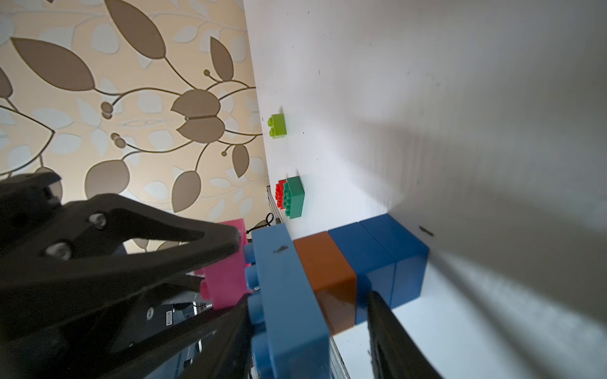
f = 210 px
[request] What is the two-direction offset between the gripper axis and the orange block at x=332, y=275? Use centimetres. Round it.
[reply] right 1, up 2
